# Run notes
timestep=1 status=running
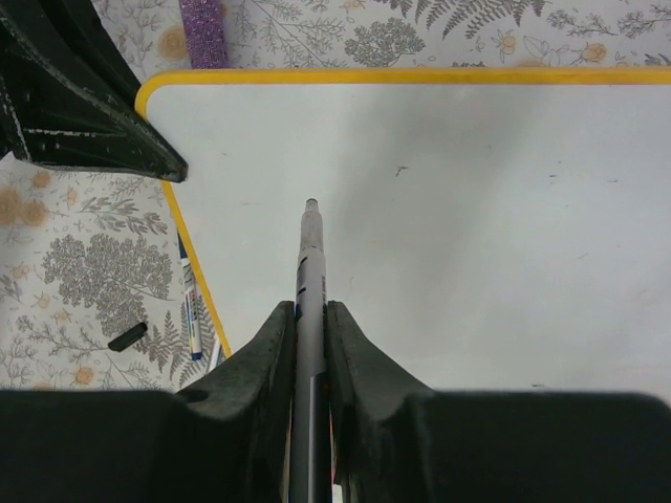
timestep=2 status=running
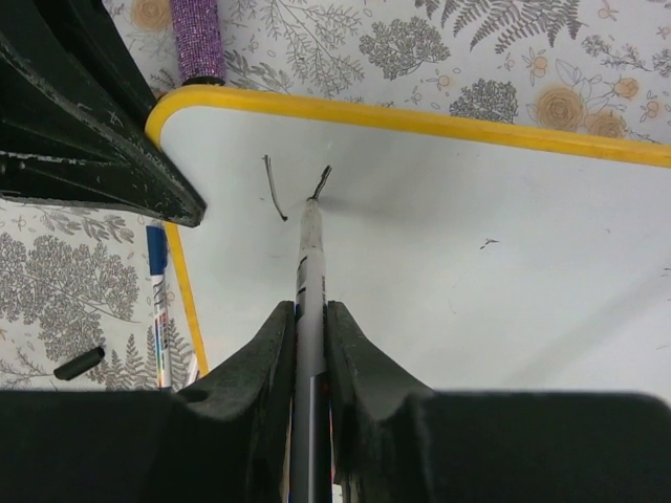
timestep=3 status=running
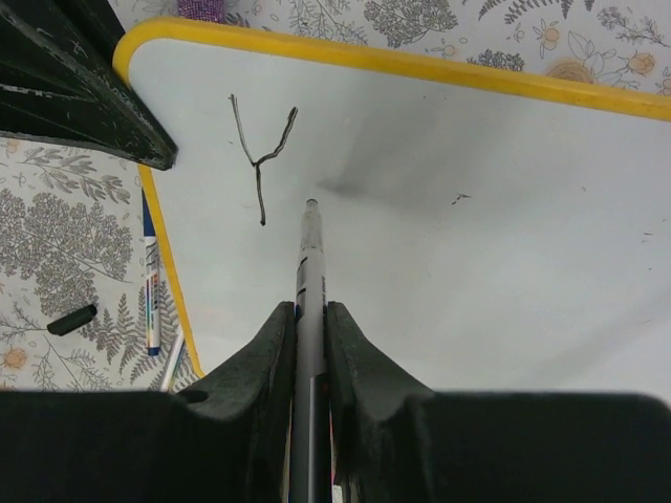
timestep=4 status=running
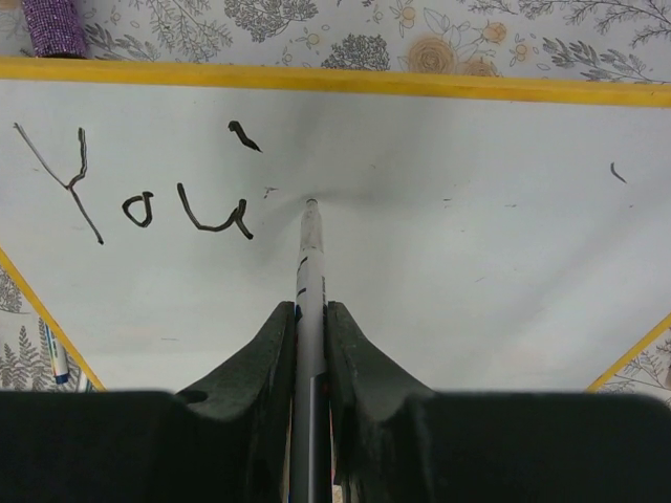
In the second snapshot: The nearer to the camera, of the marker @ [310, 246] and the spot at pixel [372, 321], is the marker @ [310, 246].
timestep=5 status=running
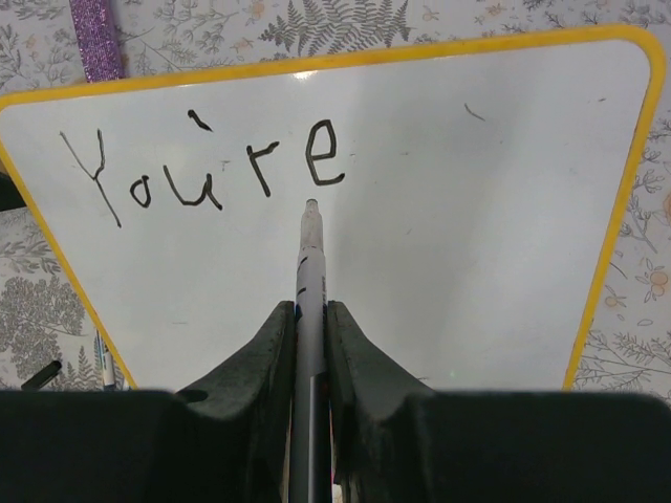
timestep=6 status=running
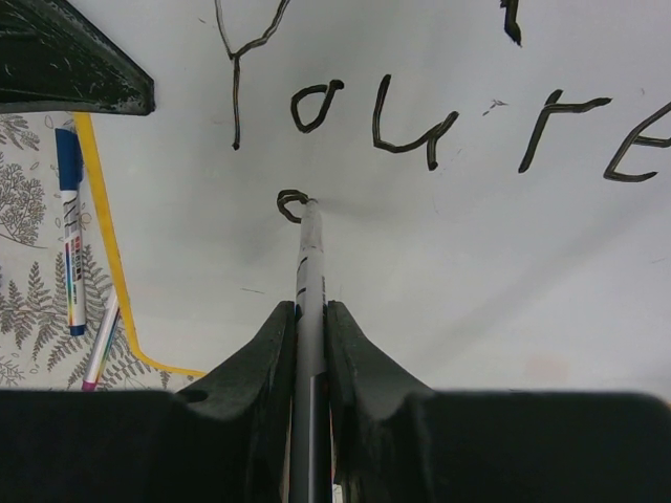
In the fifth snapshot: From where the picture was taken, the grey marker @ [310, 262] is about 154 millimeters away.
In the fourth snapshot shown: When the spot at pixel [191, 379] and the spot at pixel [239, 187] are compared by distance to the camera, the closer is the spot at pixel [239, 187].
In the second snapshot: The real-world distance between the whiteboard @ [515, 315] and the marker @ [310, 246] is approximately 116 millimeters.
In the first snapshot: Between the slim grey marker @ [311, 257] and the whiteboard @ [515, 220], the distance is 136 millimeters.
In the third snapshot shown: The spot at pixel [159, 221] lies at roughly 220 millimeters from the camera.
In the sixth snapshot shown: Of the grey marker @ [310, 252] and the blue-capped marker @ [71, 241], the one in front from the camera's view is the grey marker.
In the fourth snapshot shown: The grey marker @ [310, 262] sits 152 millimeters from the camera.
